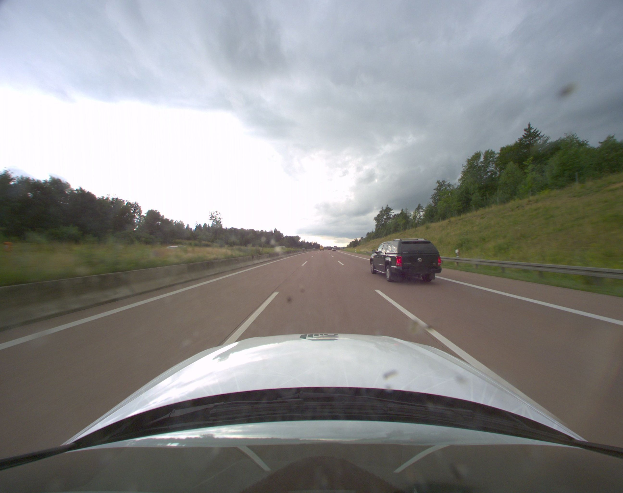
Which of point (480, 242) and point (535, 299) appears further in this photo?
point (480, 242)

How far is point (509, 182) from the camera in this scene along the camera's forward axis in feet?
155

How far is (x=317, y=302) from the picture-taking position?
6.45 meters

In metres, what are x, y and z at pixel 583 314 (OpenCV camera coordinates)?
(5.74, 1.48, 4.99)

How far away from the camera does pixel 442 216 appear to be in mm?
57125

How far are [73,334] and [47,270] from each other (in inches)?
133

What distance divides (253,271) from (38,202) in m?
41.8

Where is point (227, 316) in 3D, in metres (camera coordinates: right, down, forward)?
(-1.96, 1.57, 5.19)

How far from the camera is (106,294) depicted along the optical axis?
6.77 meters

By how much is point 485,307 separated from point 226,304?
6.65 metres

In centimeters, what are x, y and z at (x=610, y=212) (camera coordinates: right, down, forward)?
(1843, -200, 1457)

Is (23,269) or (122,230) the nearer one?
(23,269)

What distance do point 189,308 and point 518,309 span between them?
804 cm

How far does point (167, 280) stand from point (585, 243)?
21.8 meters

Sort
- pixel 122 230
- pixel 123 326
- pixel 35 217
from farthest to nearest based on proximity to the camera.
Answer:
pixel 122 230
pixel 35 217
pixel 123 326

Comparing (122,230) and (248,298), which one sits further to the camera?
(122,230)

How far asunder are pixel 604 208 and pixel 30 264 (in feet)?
93.8

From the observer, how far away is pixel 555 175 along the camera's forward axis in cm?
3046

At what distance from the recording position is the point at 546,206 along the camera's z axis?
2168 cm

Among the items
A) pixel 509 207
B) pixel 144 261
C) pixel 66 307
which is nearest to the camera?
pixel 66 307

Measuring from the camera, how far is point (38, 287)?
17.2ft

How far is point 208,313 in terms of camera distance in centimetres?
549

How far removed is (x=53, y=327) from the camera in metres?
4.58
